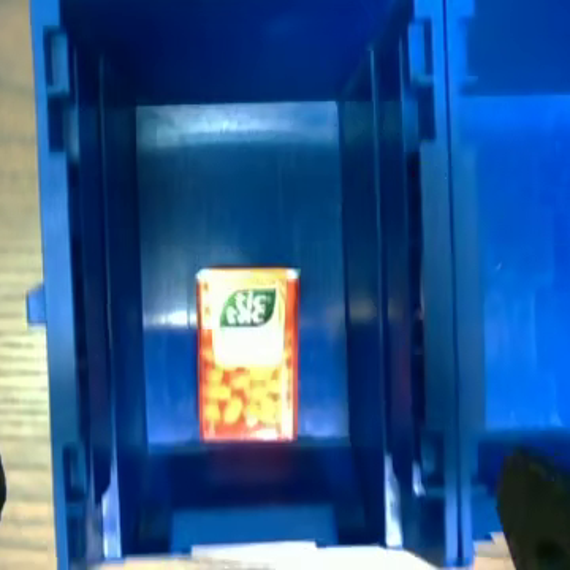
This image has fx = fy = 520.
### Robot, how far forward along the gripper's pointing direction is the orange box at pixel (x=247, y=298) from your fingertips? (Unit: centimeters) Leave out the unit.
8

